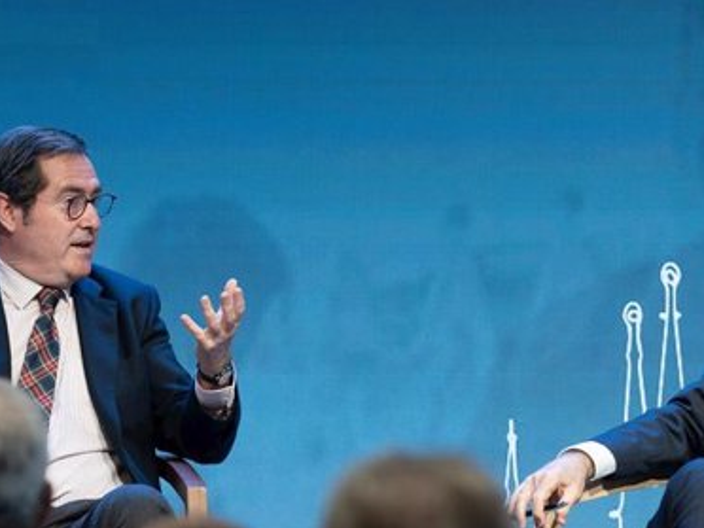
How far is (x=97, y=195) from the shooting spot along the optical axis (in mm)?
9420

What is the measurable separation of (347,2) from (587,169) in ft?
2.55

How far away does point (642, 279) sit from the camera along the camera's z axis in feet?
37.9

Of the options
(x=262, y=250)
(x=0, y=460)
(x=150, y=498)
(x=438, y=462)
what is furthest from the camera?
(x=262, y=250)

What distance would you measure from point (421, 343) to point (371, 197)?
41 centimetres

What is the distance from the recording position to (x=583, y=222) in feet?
37.9

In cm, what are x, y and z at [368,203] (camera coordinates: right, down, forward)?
(4, -16, 1151)

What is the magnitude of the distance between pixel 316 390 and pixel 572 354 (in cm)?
69

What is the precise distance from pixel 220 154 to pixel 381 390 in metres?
0.76

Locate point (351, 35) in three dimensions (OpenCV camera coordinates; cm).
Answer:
(0, -60, 1147)

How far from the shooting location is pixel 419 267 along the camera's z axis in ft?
37.8

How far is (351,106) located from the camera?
11.5 meters

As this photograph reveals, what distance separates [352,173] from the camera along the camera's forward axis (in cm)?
1150

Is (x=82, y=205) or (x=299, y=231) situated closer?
(x=82, y=205)

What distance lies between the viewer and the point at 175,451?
9497mm

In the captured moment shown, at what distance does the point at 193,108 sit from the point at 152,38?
226 millimetres

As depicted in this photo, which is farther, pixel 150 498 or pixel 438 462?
pixel 150 498

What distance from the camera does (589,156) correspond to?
1156 cm

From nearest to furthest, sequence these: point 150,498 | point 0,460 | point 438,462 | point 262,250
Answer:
point 438,462 → point 0,460 → point 150,498 → point 262,250

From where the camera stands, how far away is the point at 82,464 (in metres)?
9.18

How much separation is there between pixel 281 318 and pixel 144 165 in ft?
1.81

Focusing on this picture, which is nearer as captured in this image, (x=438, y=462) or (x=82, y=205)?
(x=438, y=462)

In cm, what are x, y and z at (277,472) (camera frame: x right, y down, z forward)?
(-20, 55, 1145)
